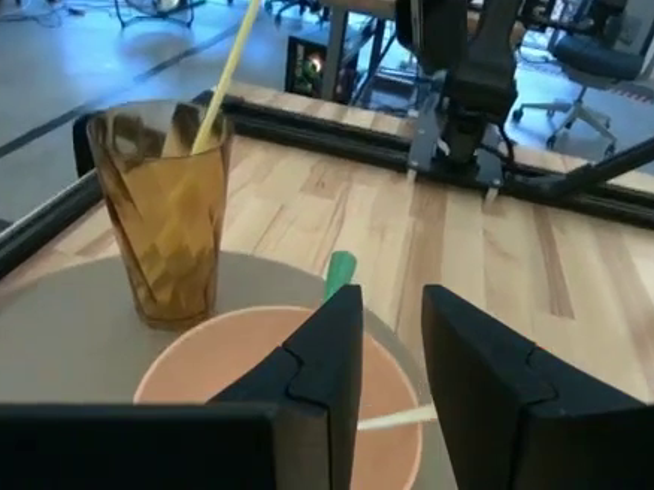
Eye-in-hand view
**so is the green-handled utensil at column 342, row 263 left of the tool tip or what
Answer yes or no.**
yes

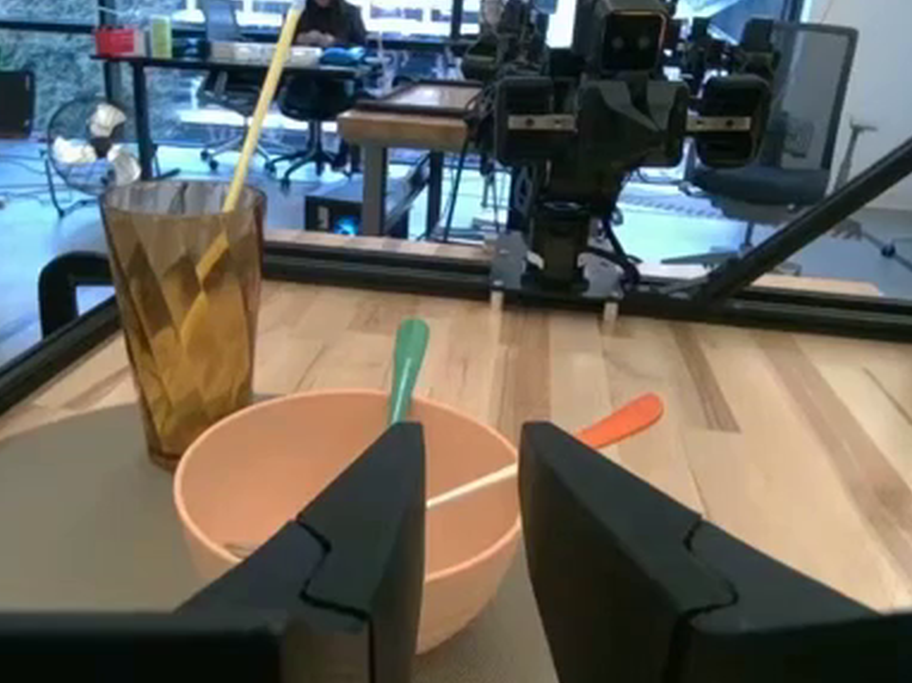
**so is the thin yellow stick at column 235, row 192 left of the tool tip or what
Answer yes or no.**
yes

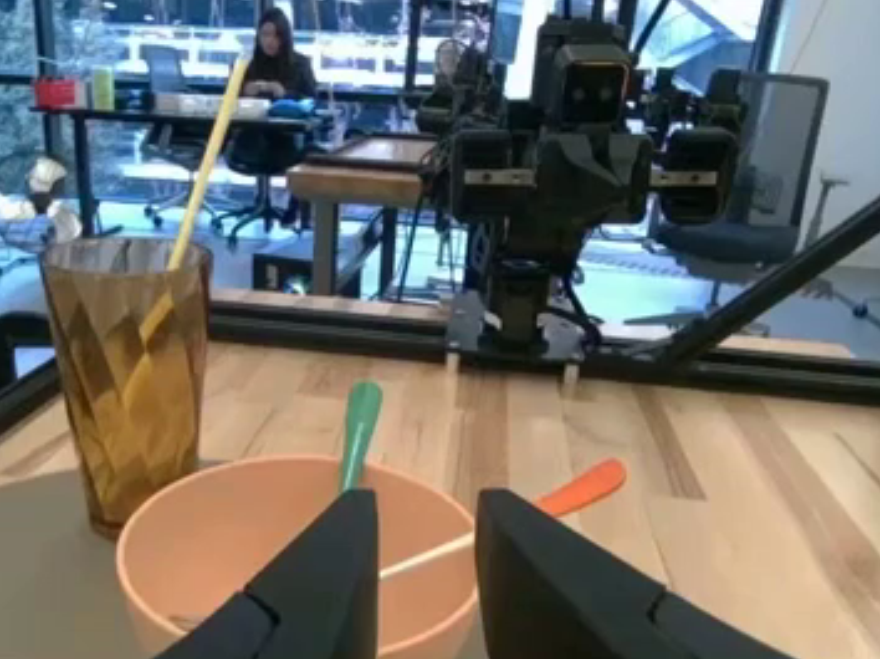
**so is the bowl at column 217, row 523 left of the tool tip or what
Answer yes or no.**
yes

